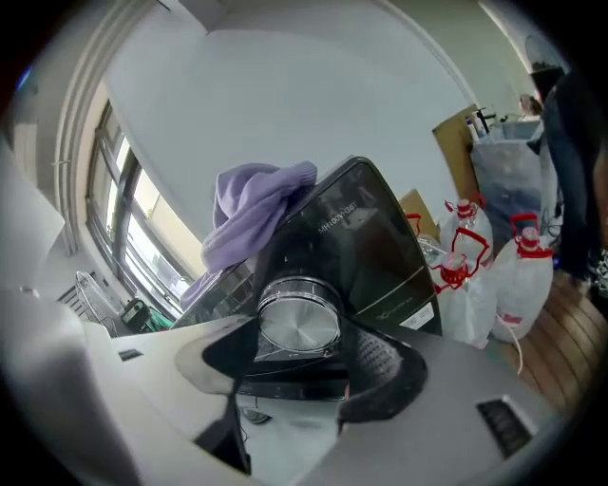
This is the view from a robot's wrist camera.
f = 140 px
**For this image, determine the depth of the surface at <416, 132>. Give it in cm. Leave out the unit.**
56.4

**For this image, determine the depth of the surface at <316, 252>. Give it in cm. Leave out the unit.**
10.0

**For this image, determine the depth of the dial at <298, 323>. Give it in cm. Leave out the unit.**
9.0

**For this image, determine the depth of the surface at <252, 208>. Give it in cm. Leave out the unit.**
7.6

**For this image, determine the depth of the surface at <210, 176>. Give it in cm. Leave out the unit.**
75.1

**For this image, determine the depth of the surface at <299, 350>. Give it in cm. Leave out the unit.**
9.7

